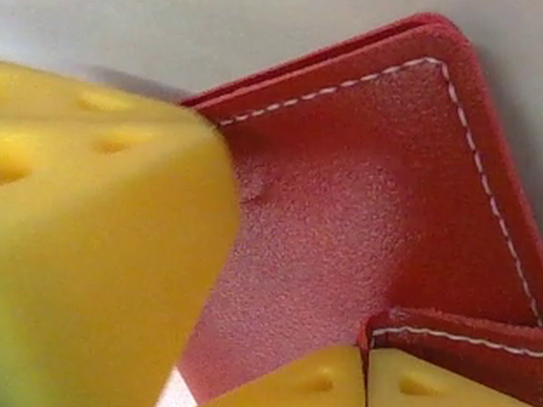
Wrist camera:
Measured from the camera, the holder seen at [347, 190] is nine centimetres away.
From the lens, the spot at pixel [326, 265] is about ten centimetres away.
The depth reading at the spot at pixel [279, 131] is nine centimetres.
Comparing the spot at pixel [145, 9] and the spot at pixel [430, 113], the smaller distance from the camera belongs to the spot at pixel [430, 113].
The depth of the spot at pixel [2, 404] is six centimetres.
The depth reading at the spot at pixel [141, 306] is seven centimetres.
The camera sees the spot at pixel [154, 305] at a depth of seven centimetres.
